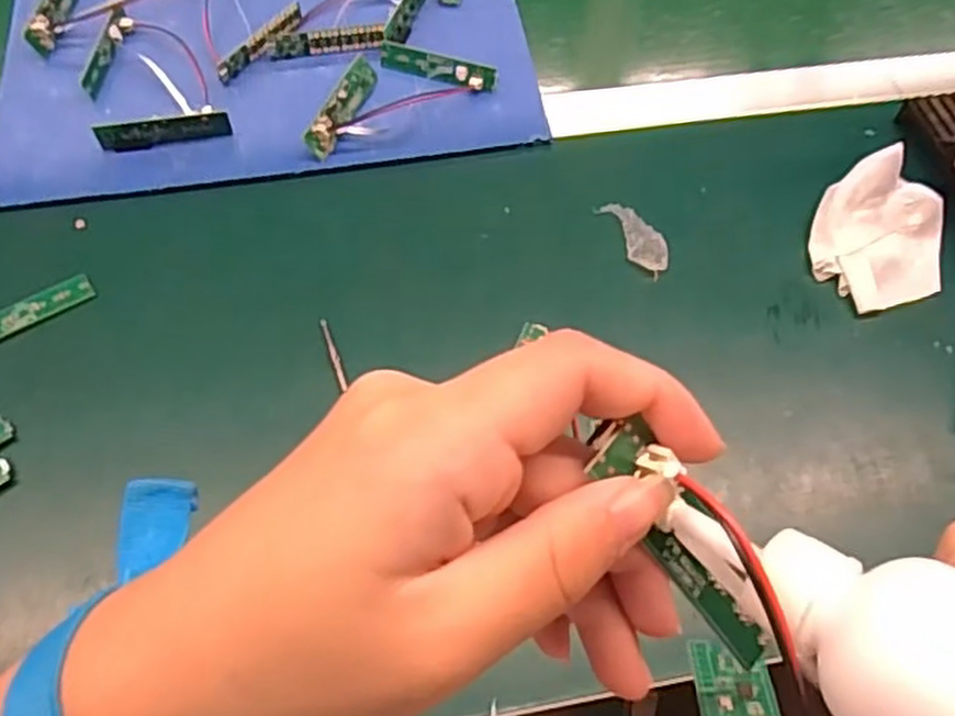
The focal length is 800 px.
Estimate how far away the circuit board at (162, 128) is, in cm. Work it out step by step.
Edge pixels: (96, 139), (230, 123)
True size ≈ 8.7 cm
Apparent size = √((230 - 96)² + (139 - 123)²) = 135 px
Depth = focal length · true size / apparent size = 800 · 8.7 / 135 = 51.6 cm
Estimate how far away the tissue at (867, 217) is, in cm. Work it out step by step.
Edge pixels: (875, 151), (875, 312)
True size ≈ 9.9 cm
Apparent size = 312 - 151 = 161 px
Depth = focal length · true size / apparent size = 800 · 9.9 / 161 = 49.2 cm
